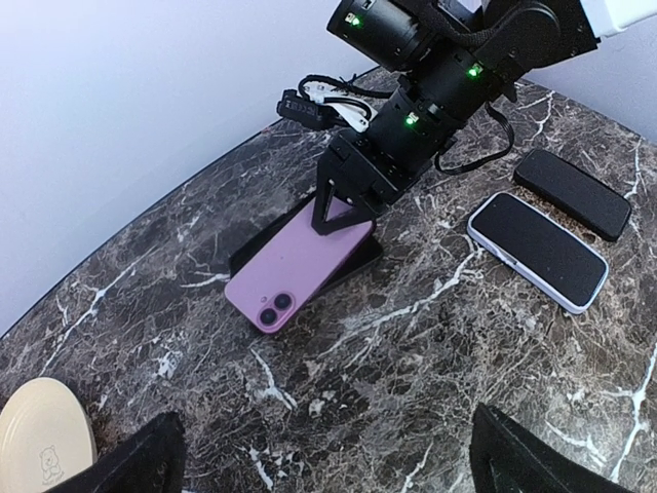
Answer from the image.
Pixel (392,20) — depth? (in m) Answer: 0.190 m
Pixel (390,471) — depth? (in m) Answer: 0.227 m
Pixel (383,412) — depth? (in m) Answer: 0.258 m
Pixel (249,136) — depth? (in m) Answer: 0.553 m
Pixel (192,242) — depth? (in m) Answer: 0.414 m
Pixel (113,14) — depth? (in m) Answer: 0.318 m
